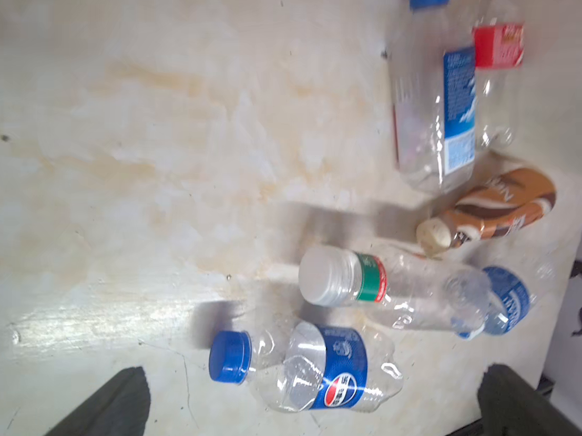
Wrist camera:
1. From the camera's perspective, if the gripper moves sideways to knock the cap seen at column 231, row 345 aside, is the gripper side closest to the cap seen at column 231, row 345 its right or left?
left
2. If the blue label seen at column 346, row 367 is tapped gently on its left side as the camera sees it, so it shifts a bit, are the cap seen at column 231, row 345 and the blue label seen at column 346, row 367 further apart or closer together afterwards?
further apart
